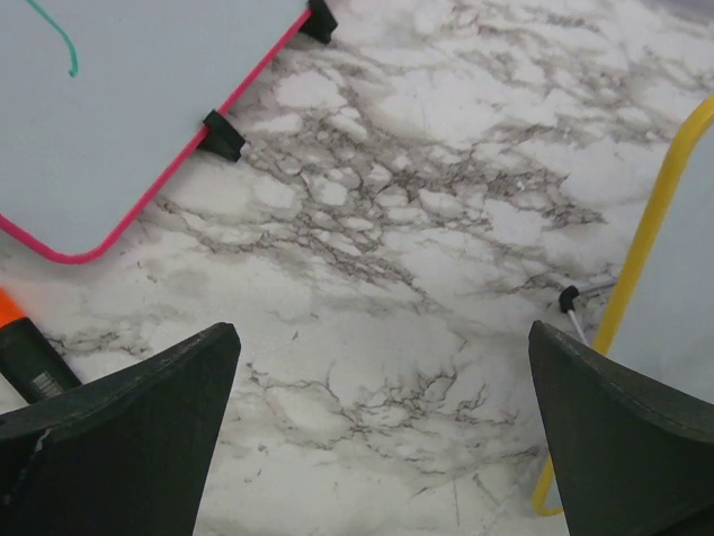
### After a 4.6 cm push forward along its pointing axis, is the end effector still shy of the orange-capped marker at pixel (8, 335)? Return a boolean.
True

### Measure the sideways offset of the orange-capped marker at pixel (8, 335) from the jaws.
Left: 8.6 in

